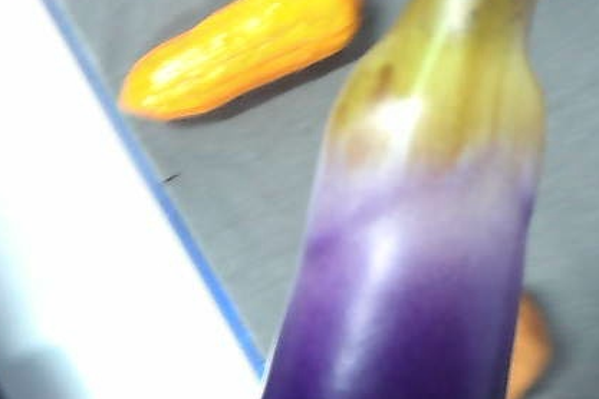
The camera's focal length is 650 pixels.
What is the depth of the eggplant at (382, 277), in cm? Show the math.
Actual size ~ 3.5 cm
Opposite edges: (299, 267), (519, 294)
Size in the image = sqrt((519 - 299)**2 + (294 - 267)**2) = 222 px
Depth = focal length * actual size / size in the image = 650 * 3.5 / 222 = 10.2 cm
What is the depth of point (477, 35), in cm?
10.3
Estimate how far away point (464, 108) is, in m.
0.100
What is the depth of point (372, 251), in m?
0.097
